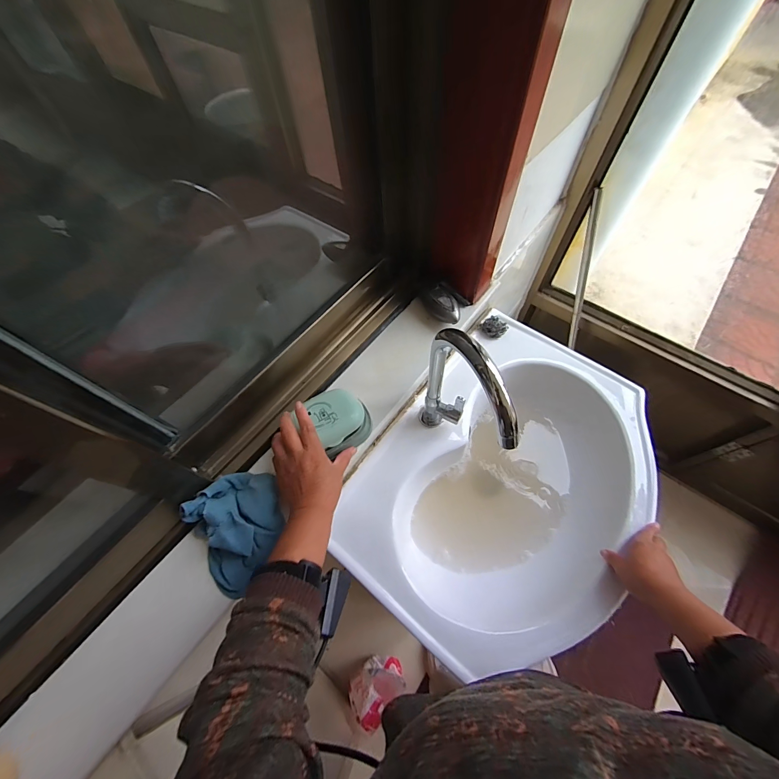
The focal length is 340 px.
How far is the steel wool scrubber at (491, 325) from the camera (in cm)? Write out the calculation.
Endpoints: (485, 318), (503, 335)
Physical size: about 5.3 cm
Size in the image = sqrt((503 - 485)^2 + (335 - 318)^2) = 25 px
Depth = focal length * physical size / size in the image = 340 * 5.3 / 25 = 72.1 cm
